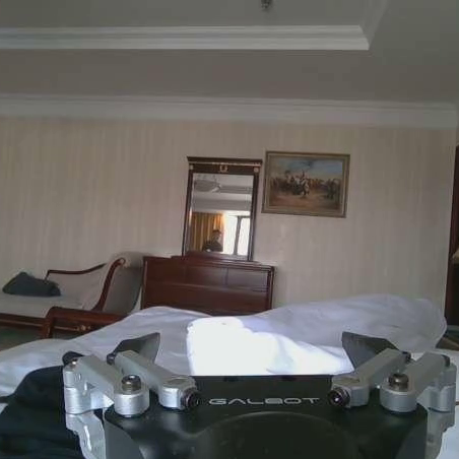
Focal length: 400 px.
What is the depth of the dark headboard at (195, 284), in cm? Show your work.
Physical size ≈ 110.1 cm
Endpoints: (143, 281), (273, 290)
Size in pixels = √((273 − 143)² + (290 − 281)²) = 130 px
Distance = focal length × physical size / size in pixels = 400 × 110.1 / 130 = 338.8 cm
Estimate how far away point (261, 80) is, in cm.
334.3
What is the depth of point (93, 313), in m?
1.983
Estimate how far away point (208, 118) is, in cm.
383.1
